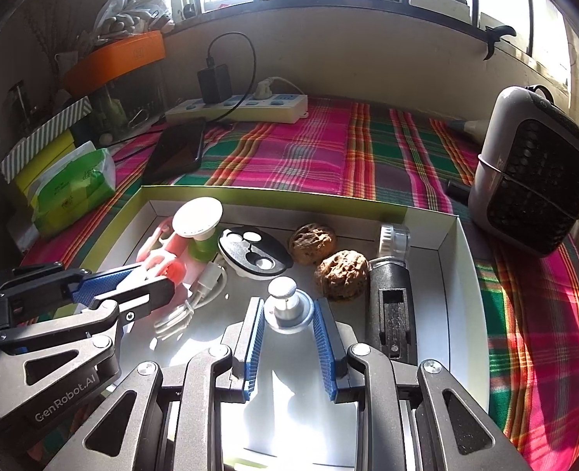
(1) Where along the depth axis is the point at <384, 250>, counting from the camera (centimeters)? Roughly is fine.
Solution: Around 13 cm.
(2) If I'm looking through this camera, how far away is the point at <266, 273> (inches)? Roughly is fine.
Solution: Around 5 in.
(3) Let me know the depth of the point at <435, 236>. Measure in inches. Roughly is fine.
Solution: Around 6 in.
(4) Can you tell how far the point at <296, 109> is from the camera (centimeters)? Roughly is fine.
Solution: Around 31 cm.
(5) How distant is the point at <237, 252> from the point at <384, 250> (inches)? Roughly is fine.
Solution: Around 3 in.
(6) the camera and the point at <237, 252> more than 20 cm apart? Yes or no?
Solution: No.
